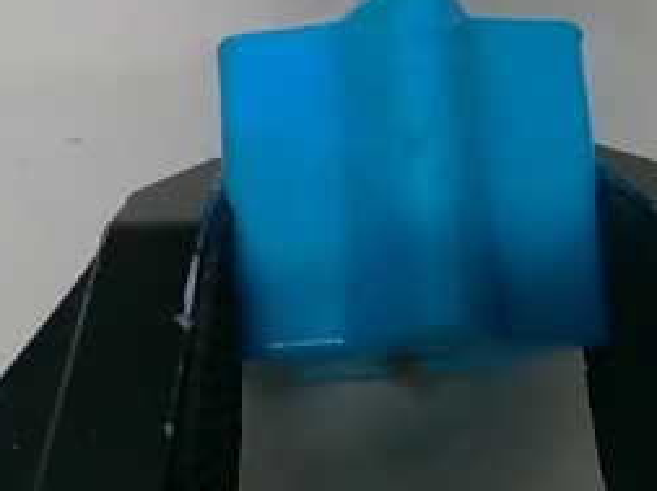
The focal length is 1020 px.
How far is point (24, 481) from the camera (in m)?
0.060
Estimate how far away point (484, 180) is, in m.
0.081
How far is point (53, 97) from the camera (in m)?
0.106
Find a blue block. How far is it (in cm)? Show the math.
Location: (411, 188)
Edges: (224, 185), (592, 161)
Span in pixels = √((592 - 224)² + (185 - 161)²) = 369 px
Real span ≈ 3.0 cm
Distance = focal length · real span / span in pixels = 1020 · 3.0 / 369 = 8.3 cm
